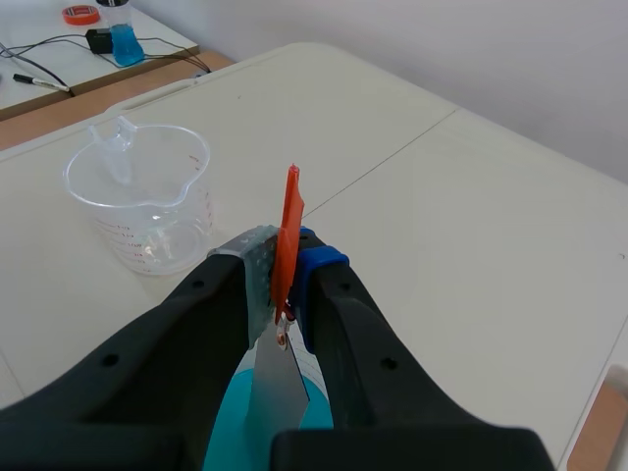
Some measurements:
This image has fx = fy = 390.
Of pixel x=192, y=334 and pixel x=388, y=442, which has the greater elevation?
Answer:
Pixel x=388, y=442.
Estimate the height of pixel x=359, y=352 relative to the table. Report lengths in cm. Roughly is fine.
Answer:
~20cm.
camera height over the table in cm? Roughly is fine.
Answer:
~27cm.
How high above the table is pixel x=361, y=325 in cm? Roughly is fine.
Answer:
~20cm.
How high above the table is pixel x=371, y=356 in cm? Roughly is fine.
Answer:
~20cm.
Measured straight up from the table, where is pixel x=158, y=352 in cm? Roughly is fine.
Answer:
~20cm.
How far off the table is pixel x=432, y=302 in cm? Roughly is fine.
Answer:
~0cm.
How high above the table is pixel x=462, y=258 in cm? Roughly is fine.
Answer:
~0cm.
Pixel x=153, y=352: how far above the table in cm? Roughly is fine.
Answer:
~20cm.
